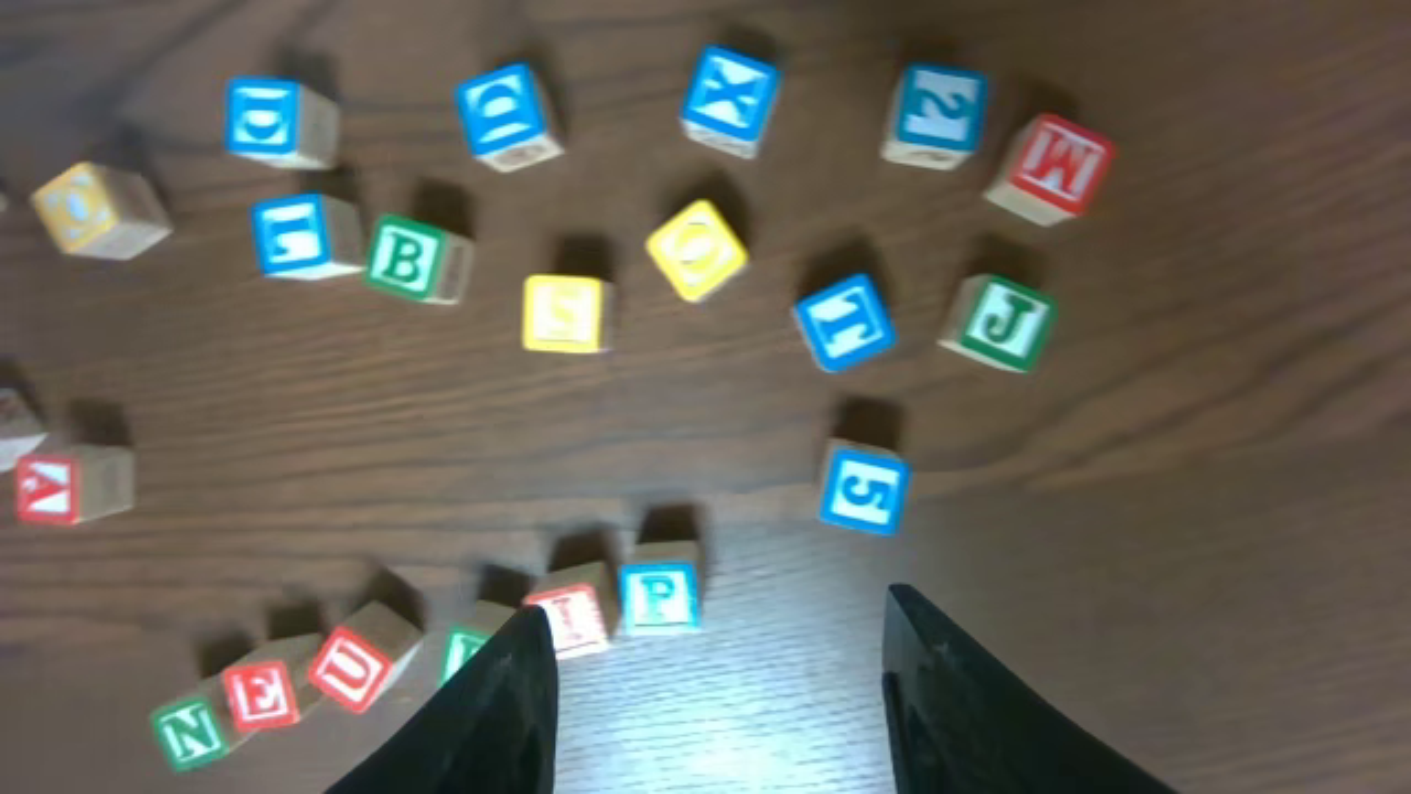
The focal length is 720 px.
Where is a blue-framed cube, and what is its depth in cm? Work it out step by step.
Pixel: (845, 323)
Edge pixels: (807, 343), (882, 306)
Apparent size = √((882 − 807)² + (343 − 306)²) = 84 px
Real size ≈ 3.2 cm
Depth = focal length × real size ÷ apparent size = 720 × 3.2 ÷ 84 = 27.4 cm
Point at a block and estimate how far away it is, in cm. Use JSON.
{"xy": [100, 210], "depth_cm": 30.3}
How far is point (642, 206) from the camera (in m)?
0.312
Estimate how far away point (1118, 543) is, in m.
0.306
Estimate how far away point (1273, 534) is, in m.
0.300
